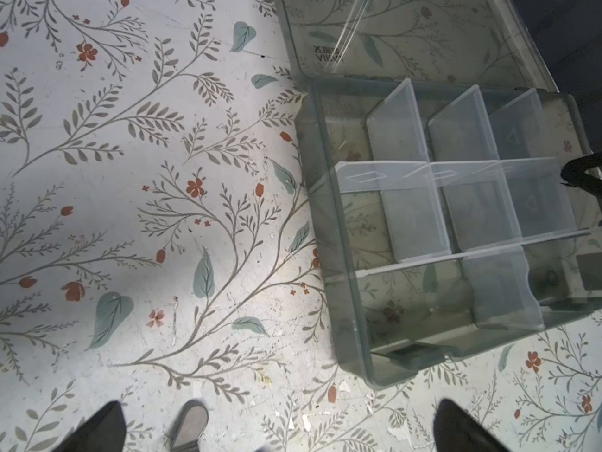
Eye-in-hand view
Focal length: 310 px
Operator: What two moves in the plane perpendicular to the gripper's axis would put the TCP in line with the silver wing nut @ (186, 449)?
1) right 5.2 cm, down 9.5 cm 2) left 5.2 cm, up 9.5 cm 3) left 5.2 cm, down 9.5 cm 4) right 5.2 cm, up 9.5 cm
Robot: 3
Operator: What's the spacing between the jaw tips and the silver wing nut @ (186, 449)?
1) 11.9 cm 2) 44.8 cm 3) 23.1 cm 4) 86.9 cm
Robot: 1
